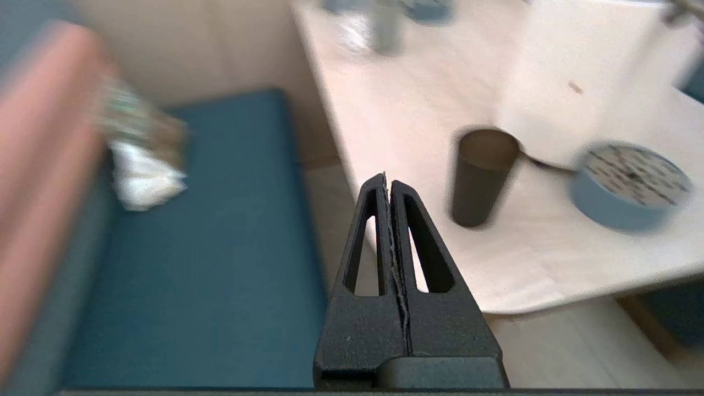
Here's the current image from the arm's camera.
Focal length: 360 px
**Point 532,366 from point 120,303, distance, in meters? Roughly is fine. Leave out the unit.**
1.12

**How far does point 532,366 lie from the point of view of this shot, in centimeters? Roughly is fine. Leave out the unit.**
105

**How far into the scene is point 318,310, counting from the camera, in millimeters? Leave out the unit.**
739

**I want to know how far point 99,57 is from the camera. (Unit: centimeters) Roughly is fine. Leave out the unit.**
100

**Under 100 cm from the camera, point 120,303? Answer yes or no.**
yes

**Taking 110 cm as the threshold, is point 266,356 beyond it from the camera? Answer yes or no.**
no

